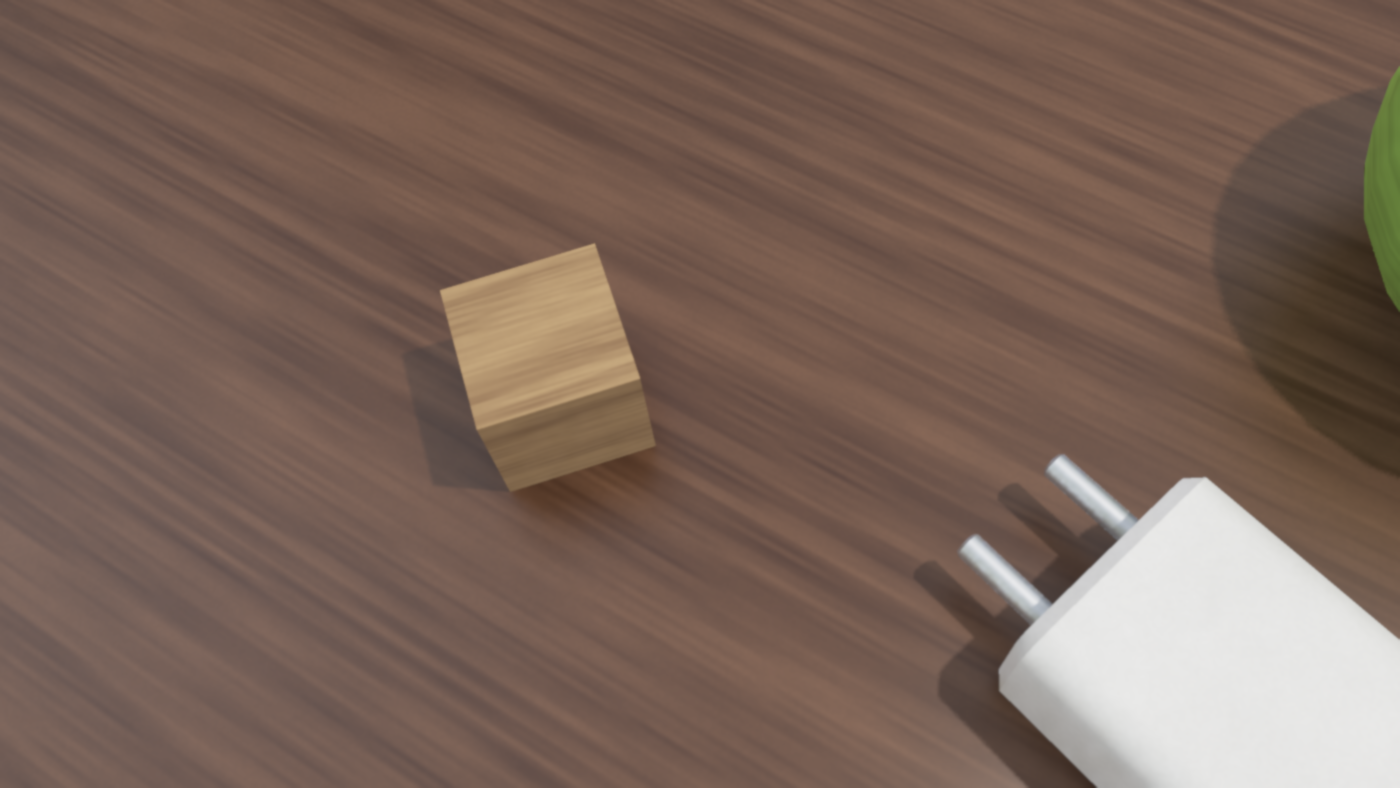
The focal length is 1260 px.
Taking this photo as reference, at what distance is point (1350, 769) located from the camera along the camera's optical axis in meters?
0.160

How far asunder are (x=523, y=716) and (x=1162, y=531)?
0.098m

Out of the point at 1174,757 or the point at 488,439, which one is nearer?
the point at 1174,757

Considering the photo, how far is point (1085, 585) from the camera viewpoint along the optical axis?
0.567ft

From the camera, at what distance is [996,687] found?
19.2 centimetres

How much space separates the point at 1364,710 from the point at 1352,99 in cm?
12.5

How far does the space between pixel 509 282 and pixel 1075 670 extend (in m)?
0.101

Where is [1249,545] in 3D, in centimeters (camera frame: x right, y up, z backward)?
(7.5, -2.1, -17.3)

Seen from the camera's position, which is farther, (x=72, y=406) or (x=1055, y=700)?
(x=72, y=406)

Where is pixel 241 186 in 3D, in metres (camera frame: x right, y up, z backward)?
(-0.088, 0.040, -0.242)

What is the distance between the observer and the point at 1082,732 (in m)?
0.170

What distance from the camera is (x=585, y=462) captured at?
0.689ft

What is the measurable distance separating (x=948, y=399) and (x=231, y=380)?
125mm

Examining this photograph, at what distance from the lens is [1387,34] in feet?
0.790

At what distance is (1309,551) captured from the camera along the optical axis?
0.198m

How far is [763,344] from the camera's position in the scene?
0.722 ft

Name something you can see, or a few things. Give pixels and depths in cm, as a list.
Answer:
- plug [1199,654]: 16.7 cm

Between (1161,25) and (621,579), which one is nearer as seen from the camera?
(621,579)
